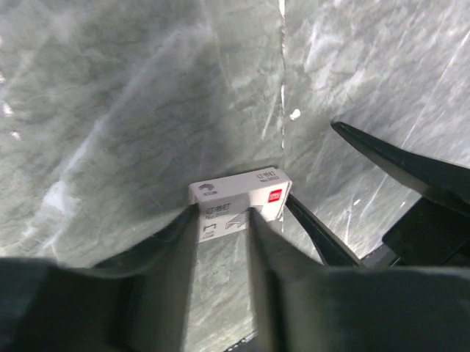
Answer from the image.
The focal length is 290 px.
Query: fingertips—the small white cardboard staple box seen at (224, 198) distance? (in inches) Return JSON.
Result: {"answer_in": 0.4}
